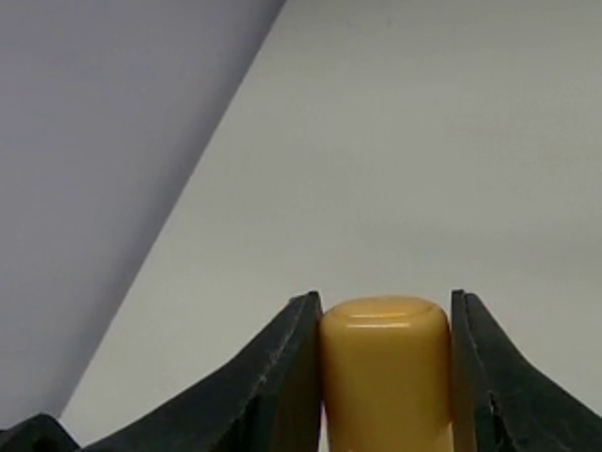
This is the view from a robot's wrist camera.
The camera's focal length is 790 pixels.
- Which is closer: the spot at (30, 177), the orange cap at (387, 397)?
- The closer one is the orange cap at (387, 397).
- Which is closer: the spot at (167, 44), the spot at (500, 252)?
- The closer one is the spot at (500, 252).
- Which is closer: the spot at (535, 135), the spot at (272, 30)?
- The closer one is the spot at (535, 135).
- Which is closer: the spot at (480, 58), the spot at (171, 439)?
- The closer one is the spot at (171, 439).
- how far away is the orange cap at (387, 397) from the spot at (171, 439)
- 5.9 cm or so.
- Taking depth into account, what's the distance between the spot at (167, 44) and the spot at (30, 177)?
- 17.3 cm
